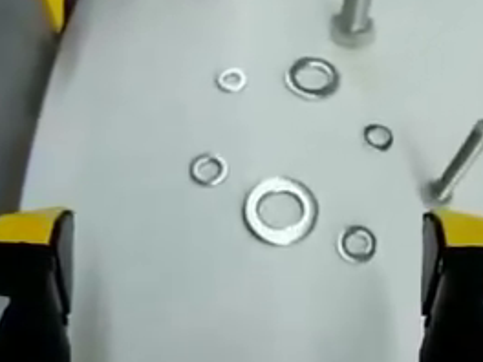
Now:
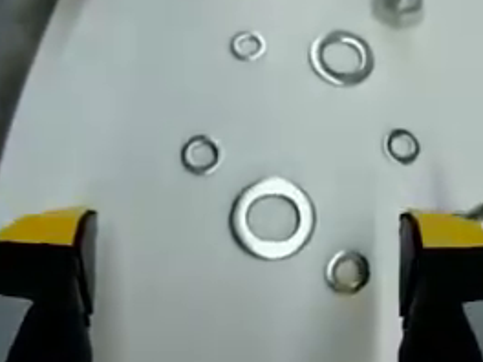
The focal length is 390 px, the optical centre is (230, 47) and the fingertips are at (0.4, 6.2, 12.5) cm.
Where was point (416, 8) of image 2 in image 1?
[368, 28]
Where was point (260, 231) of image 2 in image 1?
[271, 222]
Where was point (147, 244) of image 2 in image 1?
[170, 249]
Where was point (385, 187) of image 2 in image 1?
[369, 170]
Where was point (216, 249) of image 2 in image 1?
[232, 243]
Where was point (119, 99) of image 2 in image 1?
[125, 135]
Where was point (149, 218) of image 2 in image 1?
[169, 227]
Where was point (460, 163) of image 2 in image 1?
[430, 140]
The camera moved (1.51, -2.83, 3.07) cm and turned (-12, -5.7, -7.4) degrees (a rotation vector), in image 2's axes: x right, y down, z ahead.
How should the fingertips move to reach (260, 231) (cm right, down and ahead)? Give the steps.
In image 1: (271, 222)
Lens distortion: large, but it mostly cancels out here
Without the rotation = (271, 222) rotated by (12, 5.7, 7.4) degrees = (290, 139)
Parallax in y = 139 - 231 = -92 px
Pixels from centre = 139 - 47 = 92 px
Depth = (focal length * move down - pixels from centre * move ahead) / parallax = (390 * (-2.83) - 92 * 3.07) / (-92) = (-1103.7 - 282.44) / (-92) = -1386.14 / (-92) = 15.1 cm
Right of the camera ~ 1.2 cm
Down from the camera ~ 7.8 cm
Offset = (right, down, depth) - fingertips = (1.2, 7.8, 15.1) - (0.4, 6.2, 12.5) = (0.8, 1.6, 2.6) cm
If I closed now, would that point be between the fingertips? no
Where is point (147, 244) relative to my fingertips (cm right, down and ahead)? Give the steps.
In image 1: (170, 249)
Lens distortion: large, but it mostly cancels out here
Without the rotation = (170, 249) rotated by (12, 5.7, 7.4) degrees = (194, 147)
Parallax in y = 147 - 244 = -97 px
Pixels from centre = 147 - 47 = 100 px
Depth = (focal length * move down - pixels from centre * move ahead) / parallax = (390 * (-2.83) - 100 * 3.07) / (-97) = (-1103.7 - 307) / (-97) = -1410.7 / (-97) = 14.5 cm
Right of the camera ~ -3.5 cm
Down from the camera ~ 8.2 cm
Offset = (right, down, depth) - fingertips = (-3.5, 8.2, 14.5) - (0.4, 6.2, 12.5) = (-3.9, 2.0, 2.0) cm
If I closed now, would that point be between the fingertips? no
